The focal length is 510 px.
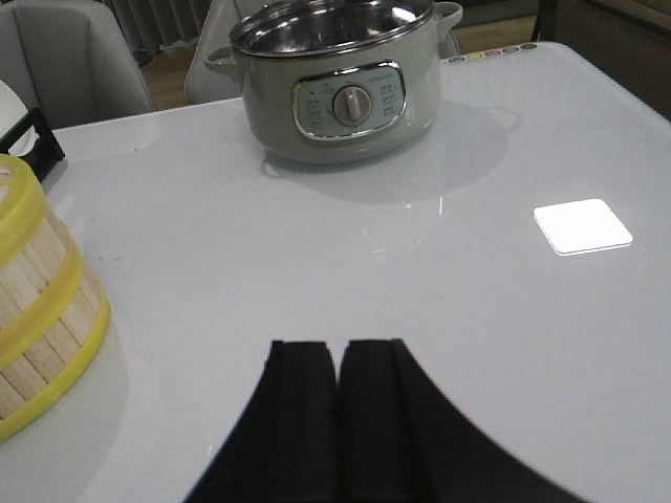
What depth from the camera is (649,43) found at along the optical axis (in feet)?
3.873

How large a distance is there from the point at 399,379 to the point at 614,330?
0.331 m

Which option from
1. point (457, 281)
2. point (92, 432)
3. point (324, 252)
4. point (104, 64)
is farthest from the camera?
point (104, 64)

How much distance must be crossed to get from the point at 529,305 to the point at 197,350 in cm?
26.3

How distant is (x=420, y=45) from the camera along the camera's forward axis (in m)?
0.555

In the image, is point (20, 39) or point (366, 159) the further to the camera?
point (20, 39)

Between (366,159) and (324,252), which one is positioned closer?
(324,252)

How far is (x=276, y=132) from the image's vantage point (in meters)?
0.588

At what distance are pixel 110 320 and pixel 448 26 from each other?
1.573 feet

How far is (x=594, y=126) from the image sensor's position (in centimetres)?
59.5

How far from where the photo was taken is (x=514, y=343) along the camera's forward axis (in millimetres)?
371

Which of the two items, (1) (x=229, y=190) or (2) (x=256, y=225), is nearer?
(2) (x=256, y=225)

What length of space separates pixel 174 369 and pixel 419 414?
355 mm

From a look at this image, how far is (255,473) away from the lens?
7.3cm

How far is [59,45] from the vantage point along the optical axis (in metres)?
0.935

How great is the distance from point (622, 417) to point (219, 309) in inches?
12.15

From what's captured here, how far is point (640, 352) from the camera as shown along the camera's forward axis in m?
0.351

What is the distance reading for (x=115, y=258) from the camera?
21.23 inches

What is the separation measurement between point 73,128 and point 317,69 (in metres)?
0.520

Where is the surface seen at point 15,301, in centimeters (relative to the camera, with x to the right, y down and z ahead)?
(-21.9, 4.3, 36.0)

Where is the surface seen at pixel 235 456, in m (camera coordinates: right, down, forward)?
(-0.014, 0.032, 0.077)

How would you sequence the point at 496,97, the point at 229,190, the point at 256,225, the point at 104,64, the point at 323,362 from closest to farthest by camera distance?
1. the point at 323,362
2. the point at 256,225
3. the point at 229,190
4. the point at 496,97
5. the point at 104,64

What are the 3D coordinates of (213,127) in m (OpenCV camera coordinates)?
(-0.177, -0.166, 0.768)
